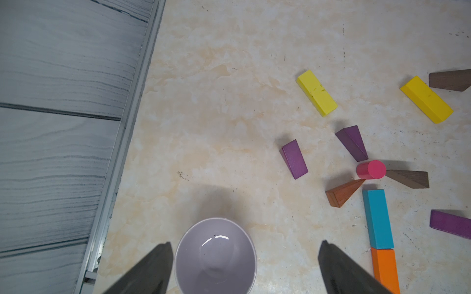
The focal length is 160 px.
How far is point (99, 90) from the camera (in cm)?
32.6
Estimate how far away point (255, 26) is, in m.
0.36
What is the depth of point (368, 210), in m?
0.28
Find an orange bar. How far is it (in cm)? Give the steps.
Position in the image: (385, 267)
Edges: (374, 272), (396, 269)
Apparent size = sqrt((396 - 374)^2 + (272 - 269)^2) = 22 px
True size: about 3.5 cm
Depth = focal length * true size / apparent size = 160 * 3.5 / 22 = 25.5 cm
